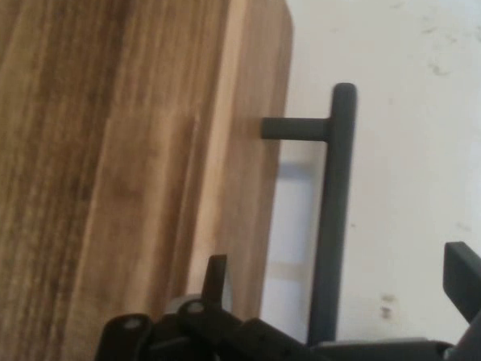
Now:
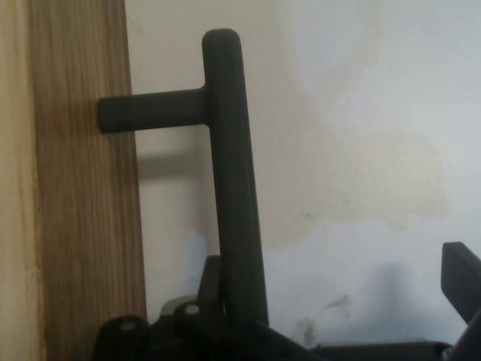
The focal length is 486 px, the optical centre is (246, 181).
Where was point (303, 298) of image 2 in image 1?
out of view
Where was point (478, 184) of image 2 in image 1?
out of view
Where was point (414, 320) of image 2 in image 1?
out of view
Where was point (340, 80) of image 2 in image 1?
out of view
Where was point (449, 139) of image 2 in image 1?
out of view
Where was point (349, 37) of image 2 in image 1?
out of view
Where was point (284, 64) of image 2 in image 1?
out of view
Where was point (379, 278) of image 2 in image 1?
out of view
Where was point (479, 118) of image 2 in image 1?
out of view
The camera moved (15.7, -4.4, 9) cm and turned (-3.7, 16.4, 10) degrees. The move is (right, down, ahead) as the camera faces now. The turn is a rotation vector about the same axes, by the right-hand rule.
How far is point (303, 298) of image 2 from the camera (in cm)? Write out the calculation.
Match in image 1: out of view, so can't triangulate
Depth ≈ 23.4 cm
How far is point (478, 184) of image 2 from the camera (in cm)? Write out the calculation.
Match in image 1: out of view, so can't triangulate
Depth ≈ 23.7 cm
